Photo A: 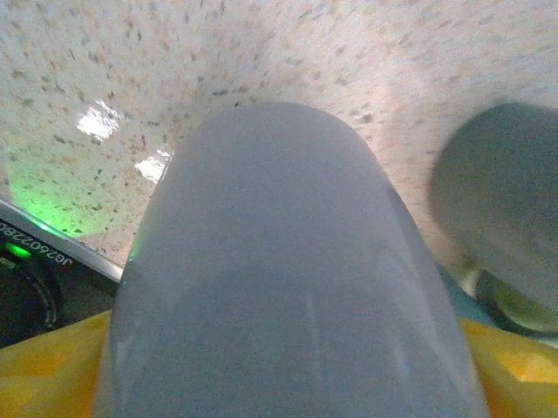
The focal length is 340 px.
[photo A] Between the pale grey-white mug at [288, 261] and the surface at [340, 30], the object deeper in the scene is the surface at [340, 30].
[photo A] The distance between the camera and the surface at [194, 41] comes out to 140 millimetres.
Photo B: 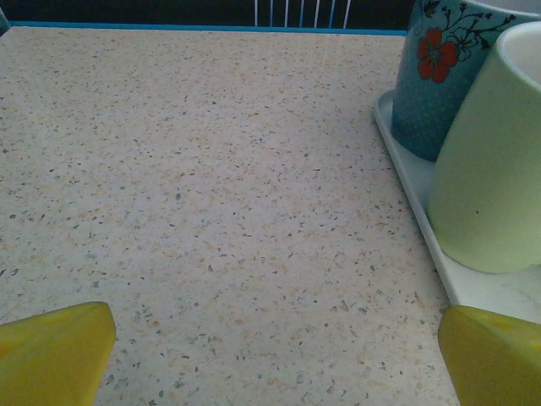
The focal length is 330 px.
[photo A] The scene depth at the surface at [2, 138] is 147 millimetres.
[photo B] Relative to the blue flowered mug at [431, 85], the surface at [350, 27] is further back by 218 millimetres.
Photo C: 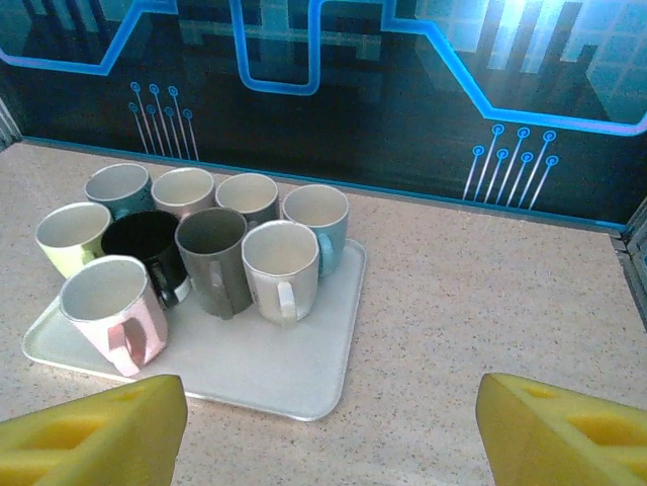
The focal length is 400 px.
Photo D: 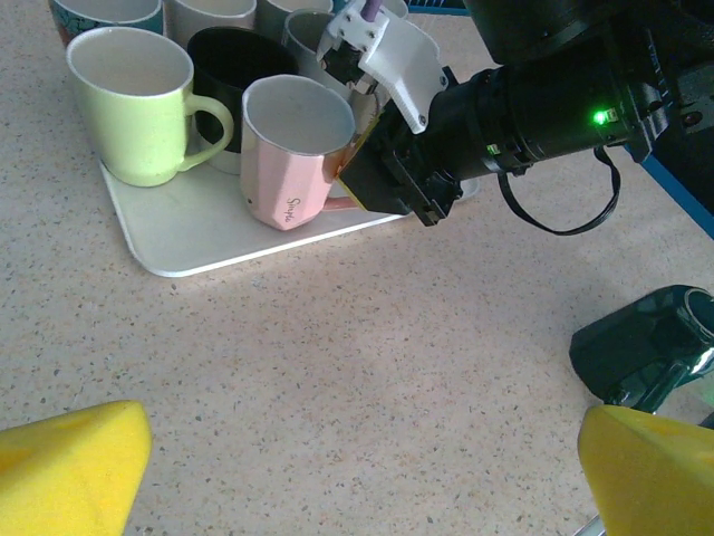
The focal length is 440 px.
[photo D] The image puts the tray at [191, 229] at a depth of 369 millimetres.
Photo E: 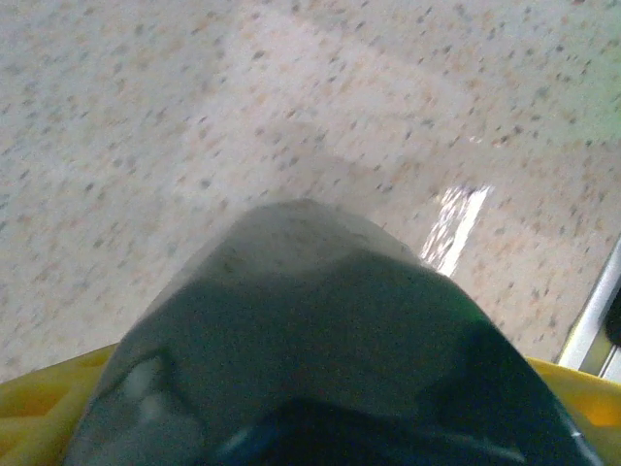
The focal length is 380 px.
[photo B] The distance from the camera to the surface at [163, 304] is 165 millimetres.
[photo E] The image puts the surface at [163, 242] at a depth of 143 millimetres.
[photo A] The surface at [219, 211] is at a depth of 65 millimetres.
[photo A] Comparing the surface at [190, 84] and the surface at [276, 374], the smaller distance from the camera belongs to the surface at [276, 374].
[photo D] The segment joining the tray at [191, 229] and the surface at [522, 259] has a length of 342 millimetres.
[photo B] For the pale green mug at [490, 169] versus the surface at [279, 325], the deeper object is the surface at [279, 325].
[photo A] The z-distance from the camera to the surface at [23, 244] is 161 millimetres.
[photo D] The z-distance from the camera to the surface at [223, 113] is 331 millimetres.
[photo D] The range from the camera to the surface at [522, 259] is 477 millimetres.
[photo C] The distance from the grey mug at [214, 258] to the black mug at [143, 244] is 133 millimetres.
